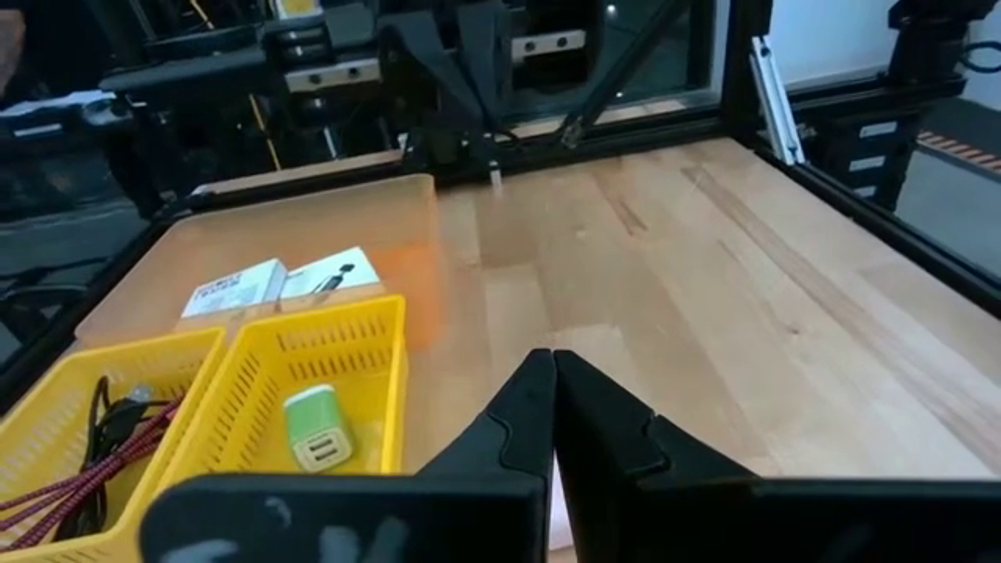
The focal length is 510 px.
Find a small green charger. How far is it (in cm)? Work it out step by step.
Location: (321, 444)
Opposite edges: (288, 439), (344, 420)
Apparent span = √((344 − 288)² + (439 − 420)²) = 59 px
True span ≈ 3.2 cm
Distance = focal length × true span / apparent span = 510 × 3.2 / 59 = 27.7 cm
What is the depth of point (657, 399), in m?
0.30
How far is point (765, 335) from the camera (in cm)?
33.4
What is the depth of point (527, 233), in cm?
49.1
